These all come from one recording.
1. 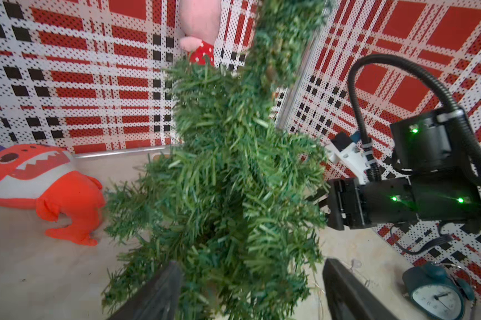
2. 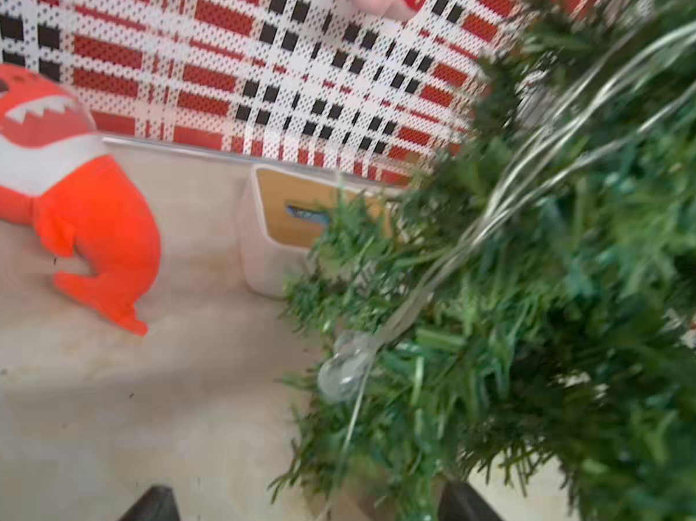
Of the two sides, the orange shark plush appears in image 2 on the left.
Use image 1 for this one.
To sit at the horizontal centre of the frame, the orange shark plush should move right.
